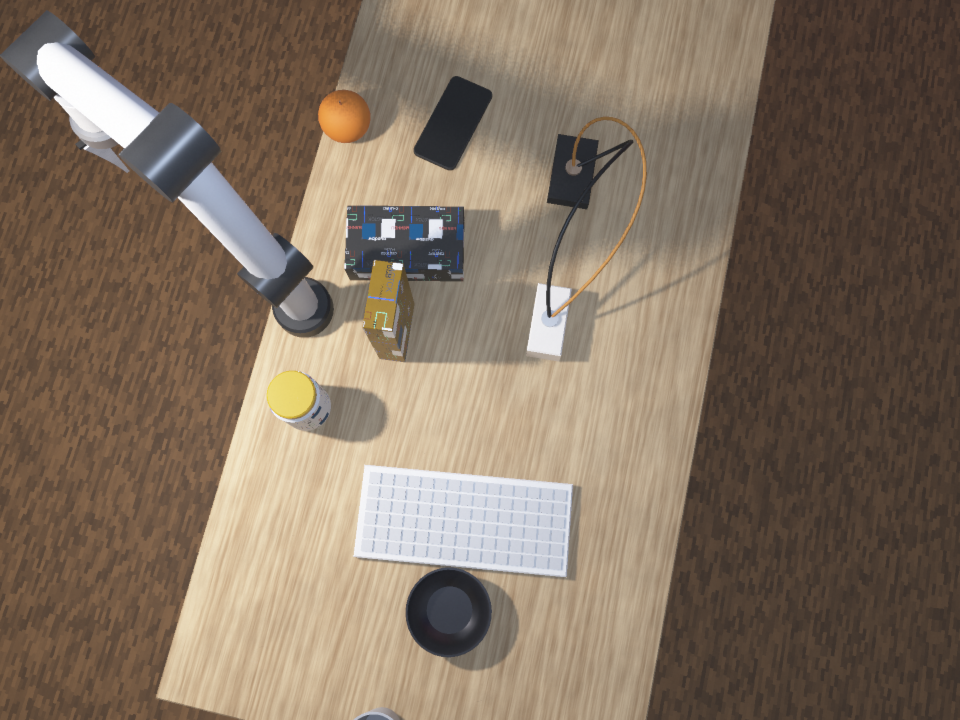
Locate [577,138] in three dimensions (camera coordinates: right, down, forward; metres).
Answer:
(0.145, -0.329, 1.251)

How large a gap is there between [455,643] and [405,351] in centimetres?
41.9

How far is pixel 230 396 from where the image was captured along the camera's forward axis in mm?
2115

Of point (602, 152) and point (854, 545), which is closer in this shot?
point (602, 152)

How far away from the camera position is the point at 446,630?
1.175 m

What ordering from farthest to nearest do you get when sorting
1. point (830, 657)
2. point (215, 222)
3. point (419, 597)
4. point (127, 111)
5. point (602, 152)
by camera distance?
point (830, 657)
point (602, 152)
point (419, 597)
point (215, 222)
point (127, 111)

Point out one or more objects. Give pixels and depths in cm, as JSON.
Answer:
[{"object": "jar", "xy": [298, 400], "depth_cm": 113.3}, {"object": "phone", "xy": [452, 123], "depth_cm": 133.4}]

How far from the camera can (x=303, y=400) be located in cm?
113.3

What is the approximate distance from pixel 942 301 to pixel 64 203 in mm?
2300

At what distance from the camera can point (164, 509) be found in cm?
205.6

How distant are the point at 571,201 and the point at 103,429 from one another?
1.408 meters

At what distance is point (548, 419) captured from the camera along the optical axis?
48.90 inches

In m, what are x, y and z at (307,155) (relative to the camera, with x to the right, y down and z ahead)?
(-0.461, -0.546, 2.253)

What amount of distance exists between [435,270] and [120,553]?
50.36 inches

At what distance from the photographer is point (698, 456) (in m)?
2.082

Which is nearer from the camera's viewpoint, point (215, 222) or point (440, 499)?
point (215, 222)

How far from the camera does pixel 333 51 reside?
2319 millimetres

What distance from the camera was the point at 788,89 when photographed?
7.525 ft
